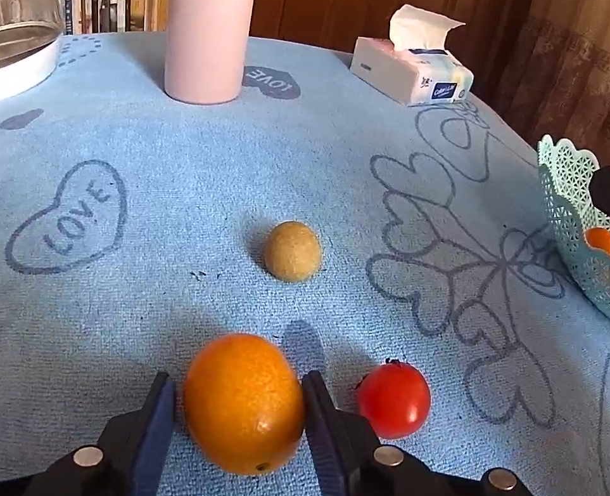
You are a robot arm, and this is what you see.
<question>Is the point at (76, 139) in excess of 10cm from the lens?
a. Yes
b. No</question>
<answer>a. Yes</answer>
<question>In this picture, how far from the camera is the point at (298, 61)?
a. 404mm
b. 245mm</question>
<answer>a. 404mm</answer>
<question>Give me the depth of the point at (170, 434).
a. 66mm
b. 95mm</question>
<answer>b. 95mm</answer>
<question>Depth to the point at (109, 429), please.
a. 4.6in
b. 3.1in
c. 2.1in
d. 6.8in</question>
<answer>b. 3.1in</answer>
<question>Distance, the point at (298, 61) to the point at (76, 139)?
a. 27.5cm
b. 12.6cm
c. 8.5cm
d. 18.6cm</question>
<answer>a. 27.5cm</answer>
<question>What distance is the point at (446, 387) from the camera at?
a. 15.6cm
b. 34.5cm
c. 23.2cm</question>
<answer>a. 15.6cm</answer>
